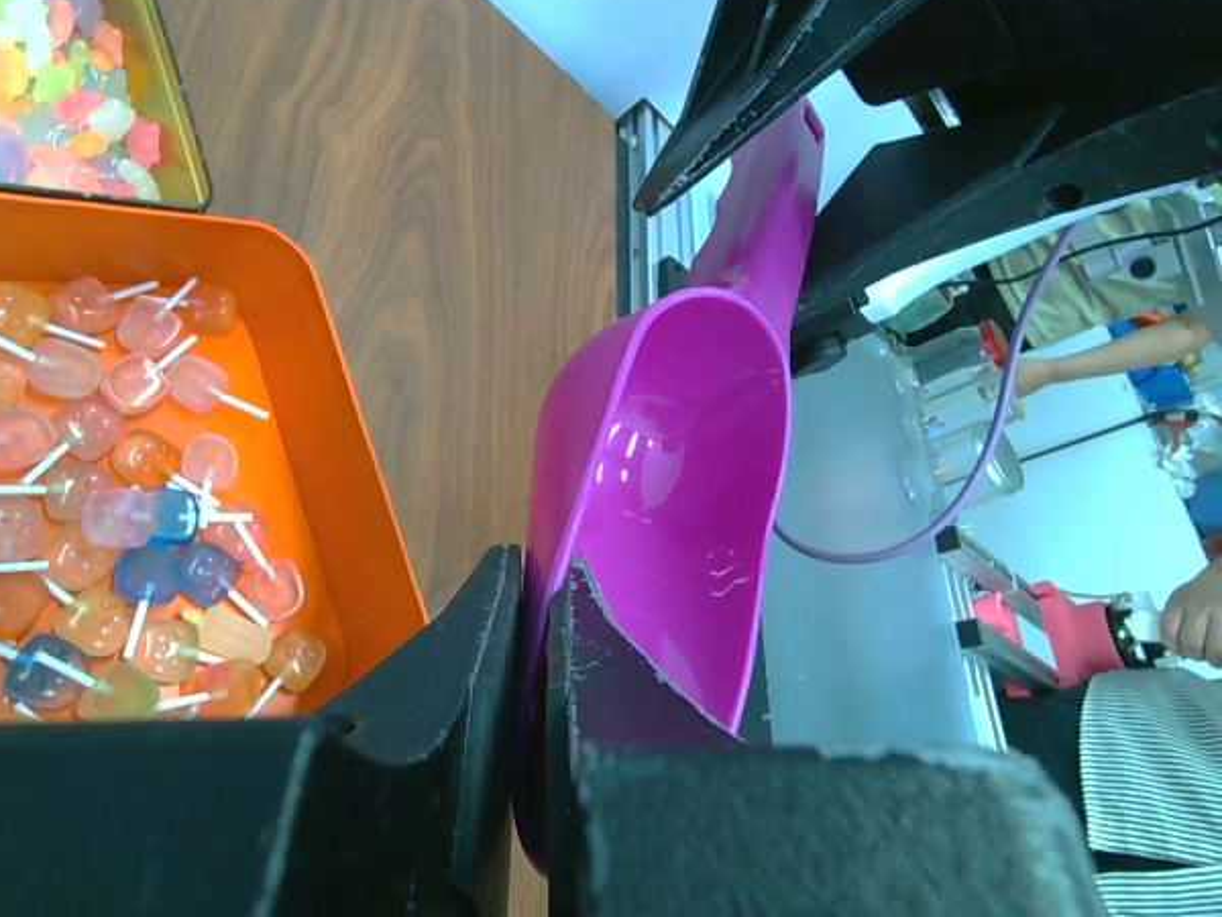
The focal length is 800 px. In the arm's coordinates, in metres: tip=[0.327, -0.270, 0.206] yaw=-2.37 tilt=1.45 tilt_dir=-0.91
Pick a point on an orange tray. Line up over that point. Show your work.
Orange tray: at (310, 473)
Going straight down, the gripper lands at: (162, 722)
Error right in the picture: about 0.030 m
Error up in the picture: about 0.102 m
Picture right, in the arm's axes = (cos(yaw), sin(yaw)) = (cos(-2.37), sin(-2.37)) = (-0.717, -0.697)
Picture up, in the arm's axes = (-sin(yaw), cos(yaw)) = (0.697, -0.717)
Move = error right * picture right + error up * picture up = 0.030 * (-0.717, -0.697) + 0.102 * (0.697, -0.717) = (0.050, -0.094) m
Goal = tip + move = (0.327, -0.270) + (0.050, -0.094) = (0.377, -0.364) m
Distance to move = sqrt(0.050^2 + (-0.094)^2) = 0.106 m
Lined up before moving (within 0.02 m)? 0.106 >= 0.02, so no
